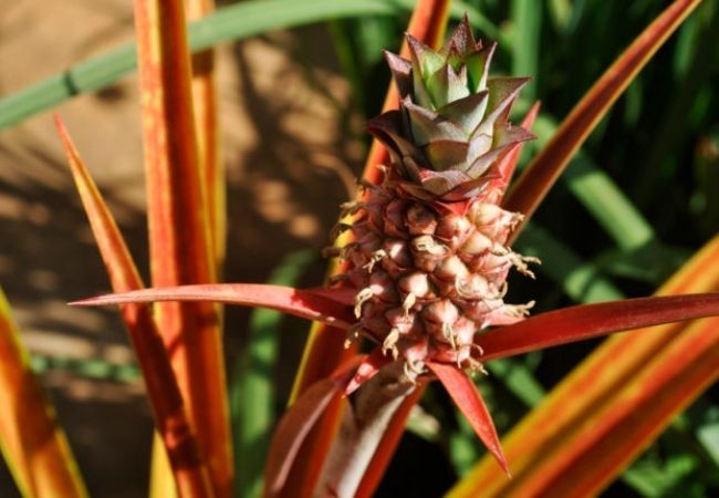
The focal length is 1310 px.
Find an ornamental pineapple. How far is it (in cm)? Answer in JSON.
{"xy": [438, 211], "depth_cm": 51.4}
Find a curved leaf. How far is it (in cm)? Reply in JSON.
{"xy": [142, 332], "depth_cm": 60.8}
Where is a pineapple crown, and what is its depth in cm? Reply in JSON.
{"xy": [449, 118], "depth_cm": 49.5}
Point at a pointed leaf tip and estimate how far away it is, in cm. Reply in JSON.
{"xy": [248, 297], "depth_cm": 50.3}
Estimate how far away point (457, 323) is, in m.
0.529
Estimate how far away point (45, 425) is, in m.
0.647
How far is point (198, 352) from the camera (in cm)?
65.3
